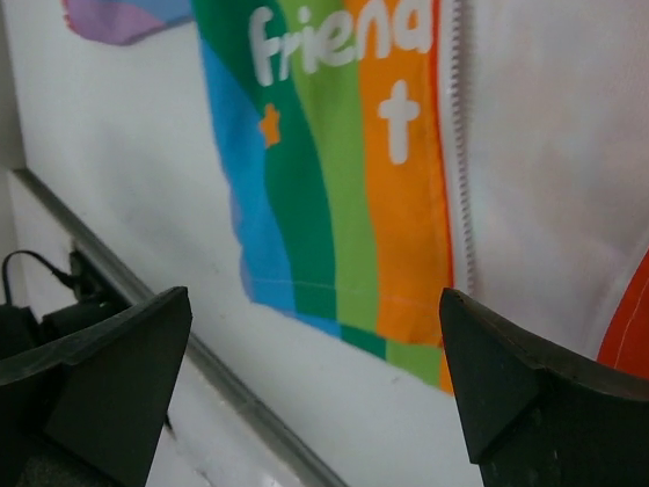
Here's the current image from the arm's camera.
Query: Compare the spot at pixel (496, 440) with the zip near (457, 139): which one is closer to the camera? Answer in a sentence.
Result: Between the spot at pixel (496, 440) and the zip near (457, 139), the one more in the foreground is the spot at pixel (496, 440).
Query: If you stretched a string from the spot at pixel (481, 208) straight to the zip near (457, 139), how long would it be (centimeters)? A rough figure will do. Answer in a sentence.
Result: The straight-line distance between the spot at pixel (481, 208) and the zip near (457, 139) is 3 centimeters.
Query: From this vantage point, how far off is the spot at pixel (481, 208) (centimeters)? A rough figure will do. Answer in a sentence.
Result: The spot at pixel (481, 208) is at a depth of 19 centimeters.
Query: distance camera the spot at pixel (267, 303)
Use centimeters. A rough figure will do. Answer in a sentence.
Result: The z-distance from the camera to the spot at pixel (267, 303) is 30 centimeters.
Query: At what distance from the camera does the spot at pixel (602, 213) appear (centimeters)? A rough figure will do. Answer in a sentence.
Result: The spot at pixel (602, 213) lies at roughly 16 centimeters from the camera.
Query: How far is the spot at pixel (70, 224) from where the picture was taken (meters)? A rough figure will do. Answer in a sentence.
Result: From where the picture was taken, the spot at pixel (70, 224) is about 0.52 meters away.
